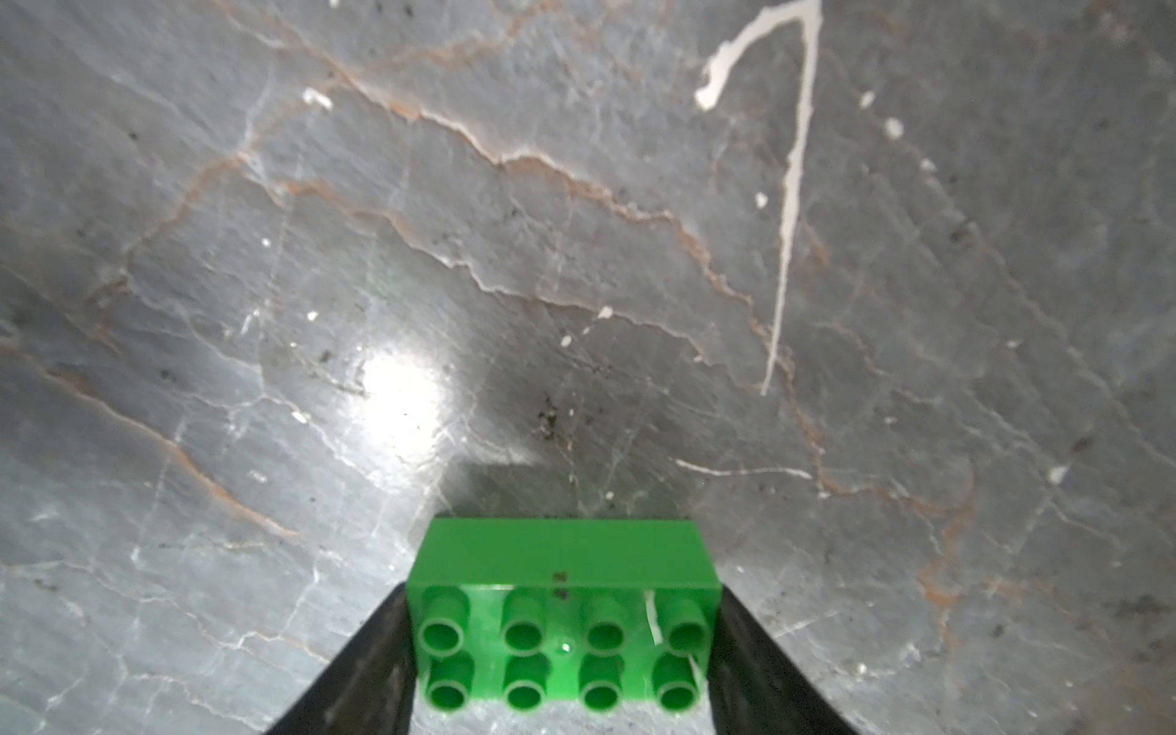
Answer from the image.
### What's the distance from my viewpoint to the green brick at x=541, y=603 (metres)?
0.082

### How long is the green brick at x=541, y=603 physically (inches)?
2.4

